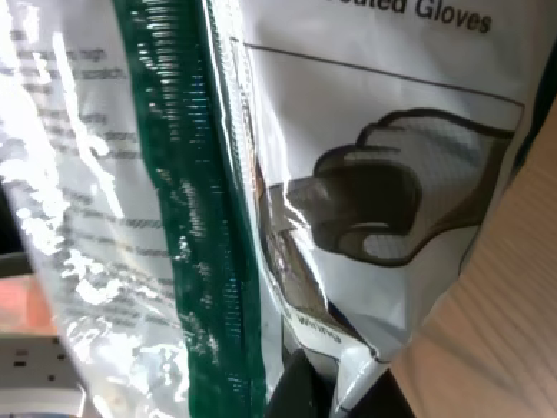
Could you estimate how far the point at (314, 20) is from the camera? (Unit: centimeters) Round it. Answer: Looks like 6 centimeters.
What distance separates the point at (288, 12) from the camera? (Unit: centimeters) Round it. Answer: The camera is 6 centimeters from the point at (288, 12).
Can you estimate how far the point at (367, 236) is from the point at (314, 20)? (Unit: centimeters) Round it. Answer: Around 3 centimeters.
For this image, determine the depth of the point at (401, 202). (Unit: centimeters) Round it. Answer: Maybe 7 centimeters.
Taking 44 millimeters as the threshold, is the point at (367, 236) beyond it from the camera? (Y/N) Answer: Y
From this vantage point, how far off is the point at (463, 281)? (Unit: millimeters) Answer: About 271 millimeters.
